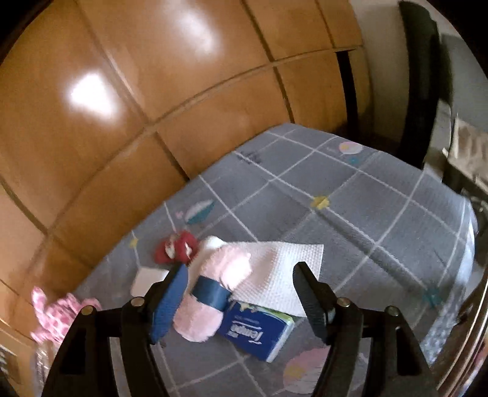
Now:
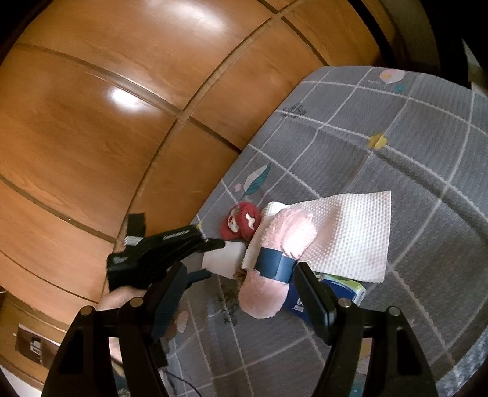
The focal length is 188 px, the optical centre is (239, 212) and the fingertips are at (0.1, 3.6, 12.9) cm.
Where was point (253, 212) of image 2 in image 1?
[191, 242]
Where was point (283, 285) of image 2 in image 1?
[218, 312]
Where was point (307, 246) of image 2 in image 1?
[242, 281]
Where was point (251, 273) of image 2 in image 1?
[188, 298]
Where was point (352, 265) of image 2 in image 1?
[284, 301]
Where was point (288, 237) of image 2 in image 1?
[227, 270]
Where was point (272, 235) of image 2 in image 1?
[212, 266]
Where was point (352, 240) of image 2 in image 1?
[284, 280]
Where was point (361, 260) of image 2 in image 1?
[292, 297]
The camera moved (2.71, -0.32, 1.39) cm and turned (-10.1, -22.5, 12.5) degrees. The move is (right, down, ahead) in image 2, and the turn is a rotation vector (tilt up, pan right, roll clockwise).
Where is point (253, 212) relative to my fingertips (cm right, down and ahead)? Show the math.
Match in image 1: (191, 242)
Lens distortion: small
Without the rotation = (191, 242) rotated by (10.1, 22.5, -12.5) degrees = (270, 210)
Shift in x = 270 - 253 = 17 px
Pixels from centre = 270 - 239 = 31 px
Depth = (focal length · move right - pixels from centre · move ahead) / shift = (188 · 2.71 - 31 · 1.39) / 17 = (509.48 - 43.09) / 17 = 466.39 / 17 = 27.4 cm
Right of the camera ≈ 1.9 cm
Down from the camera ≈ -0.1 cm
From the fingertips = (right, down, depth) - fingertips = (1.9, -0.1, 27.4) - (0.1, 3.6, 12.9) = (1.8, -3.7, 14.5) cm
Between the fingers? no
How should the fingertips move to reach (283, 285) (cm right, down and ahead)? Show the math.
Match in image 1: (218, 312)
Lens distortion: too large to triangulate
Estimated depth ≈ 17.5 cm
Right of the camera ≈ 4.4 cm
Down from the camera ≈ 7.3 cm
From the fingertips = (right, down, depth) - fingertips = (4.4, 7.3, 17.5) - (0.1, 3.6, 12.9) = (4.3, 3.7, 4.6) cm
Between the fingers? no
